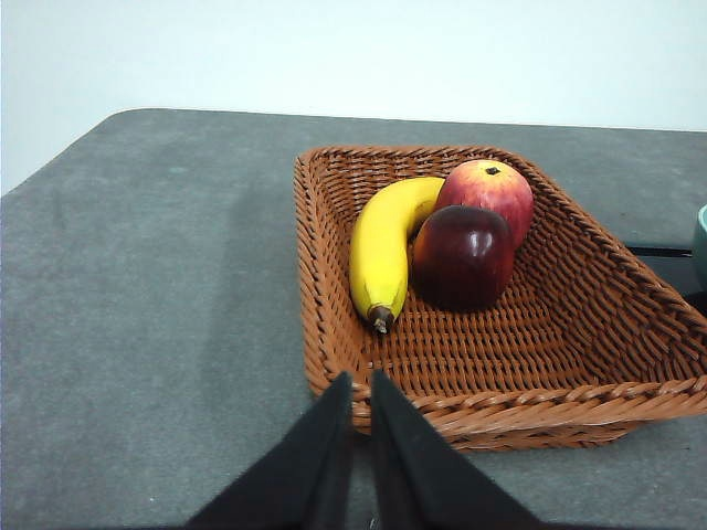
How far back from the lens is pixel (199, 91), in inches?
26.5 inches

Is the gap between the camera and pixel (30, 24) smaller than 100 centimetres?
Yes

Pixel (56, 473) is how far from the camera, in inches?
8.8 inches

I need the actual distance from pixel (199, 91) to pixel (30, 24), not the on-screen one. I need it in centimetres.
21.0 centimetres

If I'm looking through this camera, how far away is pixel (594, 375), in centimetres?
28.0 centimetres

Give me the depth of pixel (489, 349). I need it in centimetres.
29.5 centimetres

